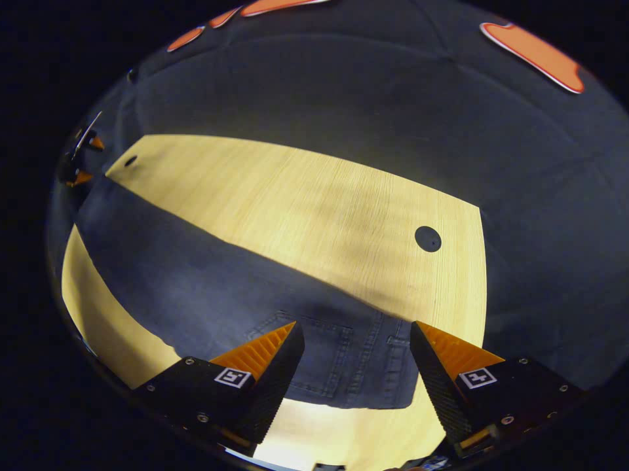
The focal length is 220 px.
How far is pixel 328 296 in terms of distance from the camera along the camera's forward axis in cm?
25.5

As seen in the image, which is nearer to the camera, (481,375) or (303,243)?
(481,375)

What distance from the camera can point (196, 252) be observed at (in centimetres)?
26.9

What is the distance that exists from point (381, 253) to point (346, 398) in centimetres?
23.5

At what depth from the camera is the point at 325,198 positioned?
329 millimetres

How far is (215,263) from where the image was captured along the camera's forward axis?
0.866ft

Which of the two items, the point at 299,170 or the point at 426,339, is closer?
the point at 426,339

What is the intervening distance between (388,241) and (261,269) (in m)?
0.191

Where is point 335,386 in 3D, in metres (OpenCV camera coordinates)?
(0.013, 0.203, 0.188)

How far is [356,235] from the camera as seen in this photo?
30.1 cm

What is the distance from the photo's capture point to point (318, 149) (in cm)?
39.5

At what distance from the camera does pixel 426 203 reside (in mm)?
346

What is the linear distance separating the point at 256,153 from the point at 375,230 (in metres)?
0.289

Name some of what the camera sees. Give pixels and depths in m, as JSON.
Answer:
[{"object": "worktop", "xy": [327, 216], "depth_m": 0.313}, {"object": "jeans", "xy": [228, 294], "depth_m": 0.242}]

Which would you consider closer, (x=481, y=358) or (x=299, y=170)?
(x=481, y=358)

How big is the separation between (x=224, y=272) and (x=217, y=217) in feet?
0.337

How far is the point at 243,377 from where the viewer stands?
0.070m

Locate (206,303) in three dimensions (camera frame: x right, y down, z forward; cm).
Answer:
(-14.2, 9.5, 23.0)
